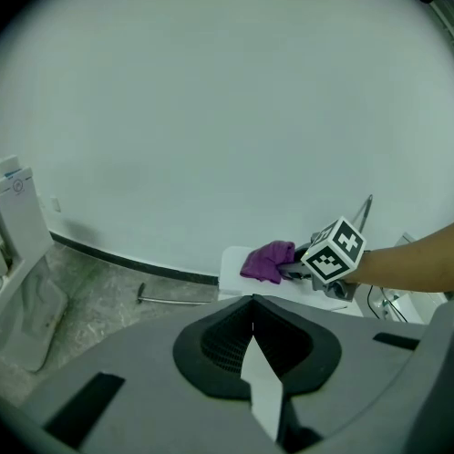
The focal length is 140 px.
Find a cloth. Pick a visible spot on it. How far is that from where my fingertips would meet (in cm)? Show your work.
Where the fingertips would meet: pixel (257, 290), depth ≈ 11.0 cm
Cloth: pixel (268, 262), depth ≈ 32.9 cm
Ahead = object depth - fingertip depth = 32.9 - 11.0 = 21.9 cm
Right of the fingertips ≈ 4.3 cm
Down from the fingertips ≈ 3.3 cm
Total distance = √(ahead² + right² + down²) = √(21.9² + 4.3² + 3.3²) = 22.6 cm
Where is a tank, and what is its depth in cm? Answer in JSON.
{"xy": [232, 274], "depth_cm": 32.3}
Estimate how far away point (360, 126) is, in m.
0.40
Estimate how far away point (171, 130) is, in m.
0.40
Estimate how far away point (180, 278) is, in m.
0.78
